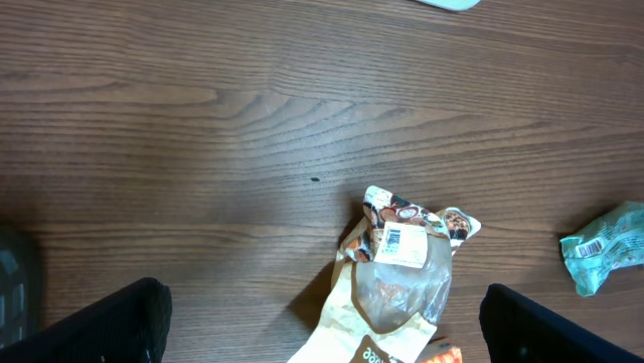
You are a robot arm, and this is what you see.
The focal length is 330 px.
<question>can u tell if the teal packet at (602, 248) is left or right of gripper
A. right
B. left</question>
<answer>A.</answer>
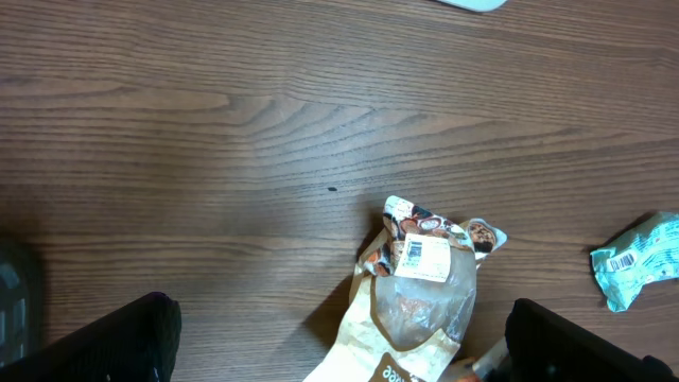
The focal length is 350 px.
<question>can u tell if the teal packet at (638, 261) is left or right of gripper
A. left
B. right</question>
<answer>B.</answer>
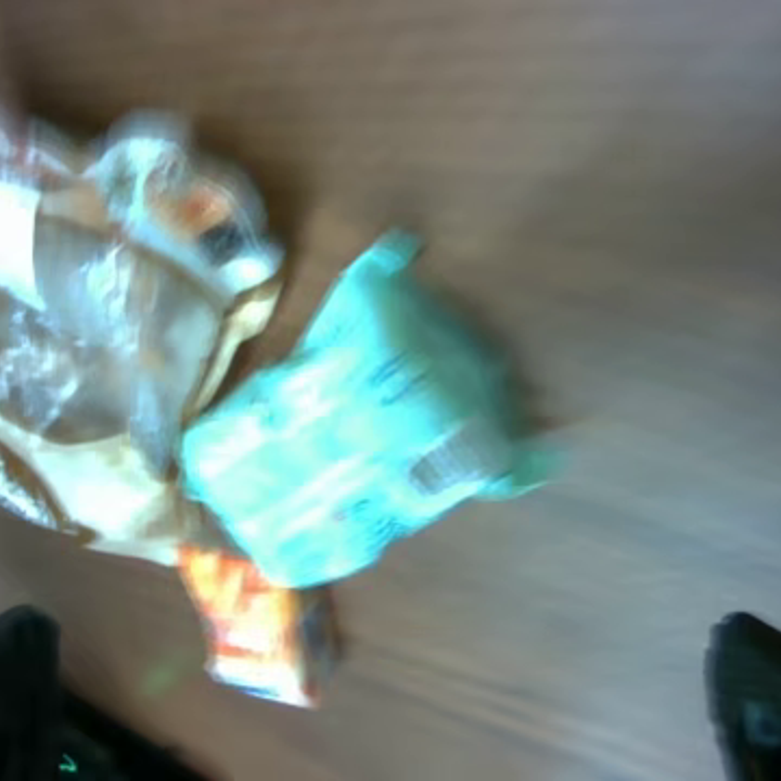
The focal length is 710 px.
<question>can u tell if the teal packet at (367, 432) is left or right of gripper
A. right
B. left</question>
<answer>B.</answer>
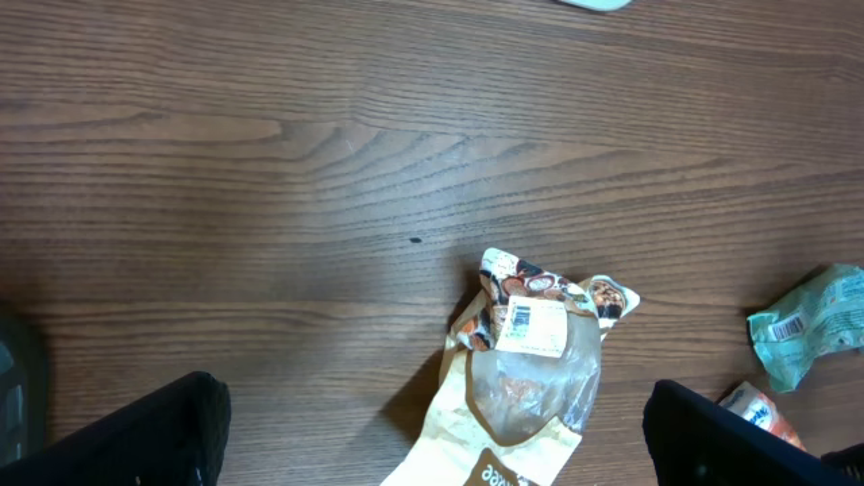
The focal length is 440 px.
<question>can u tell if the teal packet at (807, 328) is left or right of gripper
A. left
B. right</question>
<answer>B.</answer>
